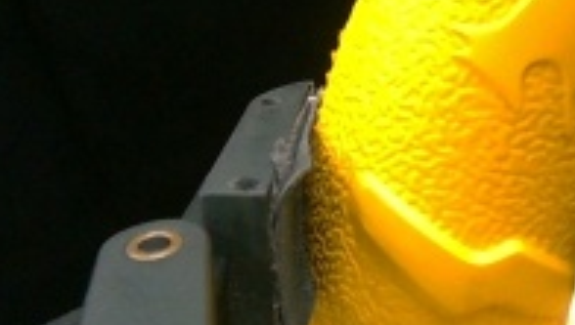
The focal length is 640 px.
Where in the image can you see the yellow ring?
[508, 42]

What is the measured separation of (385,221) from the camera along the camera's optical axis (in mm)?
76

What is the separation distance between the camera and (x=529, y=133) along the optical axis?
68 mm

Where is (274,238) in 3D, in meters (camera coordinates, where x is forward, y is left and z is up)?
(0.076, 0.001, -0.009)

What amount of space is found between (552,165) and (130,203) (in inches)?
48.59

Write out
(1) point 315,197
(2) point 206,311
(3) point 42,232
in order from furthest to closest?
(3) point 42,232
(1) point 315,197
(2) point 206,311

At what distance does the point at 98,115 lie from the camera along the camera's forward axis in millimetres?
1184

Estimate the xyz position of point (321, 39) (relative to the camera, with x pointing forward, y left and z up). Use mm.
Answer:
(1281, -71, 249)

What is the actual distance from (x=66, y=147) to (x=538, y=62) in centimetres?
119.1

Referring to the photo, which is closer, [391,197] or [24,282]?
[391,197]

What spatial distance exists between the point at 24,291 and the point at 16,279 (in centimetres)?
2.9

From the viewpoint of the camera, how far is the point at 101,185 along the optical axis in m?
1.231

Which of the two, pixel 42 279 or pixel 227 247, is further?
pixel 42 279

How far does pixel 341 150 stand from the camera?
0.080 meters

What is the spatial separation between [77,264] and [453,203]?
1.266 metres

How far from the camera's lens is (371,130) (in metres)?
0.076

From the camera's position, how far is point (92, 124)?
1.188 m

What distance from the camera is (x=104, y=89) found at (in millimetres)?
1173
